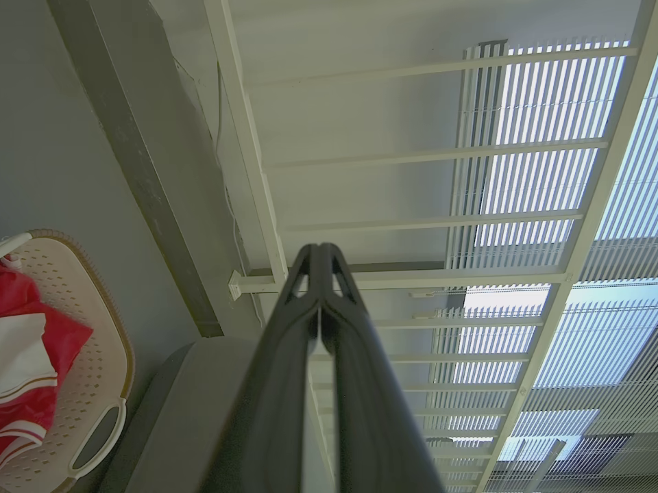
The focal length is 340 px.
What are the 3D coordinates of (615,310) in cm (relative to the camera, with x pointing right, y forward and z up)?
(105.9, 127.7, -23.7)

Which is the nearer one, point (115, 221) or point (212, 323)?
point (115, 221)

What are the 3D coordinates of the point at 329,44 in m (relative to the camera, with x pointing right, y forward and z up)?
(0.001, 0.827, 0.513)

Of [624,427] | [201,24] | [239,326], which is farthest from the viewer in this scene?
[624,427]

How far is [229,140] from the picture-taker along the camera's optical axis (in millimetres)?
1004

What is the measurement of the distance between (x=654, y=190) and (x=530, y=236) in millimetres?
440

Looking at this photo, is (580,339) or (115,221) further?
(580,339)

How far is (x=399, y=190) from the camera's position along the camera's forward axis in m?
1.094

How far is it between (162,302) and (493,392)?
1254 millimetres

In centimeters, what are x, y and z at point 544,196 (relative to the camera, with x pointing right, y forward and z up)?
(58.2, 93.1, 13.5)

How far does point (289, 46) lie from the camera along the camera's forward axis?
828 millimetres

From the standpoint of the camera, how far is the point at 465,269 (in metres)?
1.074

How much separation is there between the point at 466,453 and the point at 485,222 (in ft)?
4.103

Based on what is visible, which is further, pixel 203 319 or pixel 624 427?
pixel 624 427

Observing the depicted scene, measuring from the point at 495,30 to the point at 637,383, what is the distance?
1.636m

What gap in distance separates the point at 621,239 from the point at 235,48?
1332mm

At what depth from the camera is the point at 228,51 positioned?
2.217 feet

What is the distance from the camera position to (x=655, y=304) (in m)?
1.263

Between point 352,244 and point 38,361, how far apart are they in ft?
3.049

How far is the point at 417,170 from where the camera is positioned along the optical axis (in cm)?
104.4

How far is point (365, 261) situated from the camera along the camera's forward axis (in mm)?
1225

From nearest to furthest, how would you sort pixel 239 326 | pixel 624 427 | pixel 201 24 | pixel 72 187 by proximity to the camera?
pixel 72 187, pixel 201 24, pixel 239 326, pixel 624 427

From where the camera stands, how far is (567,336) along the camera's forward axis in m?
1.359
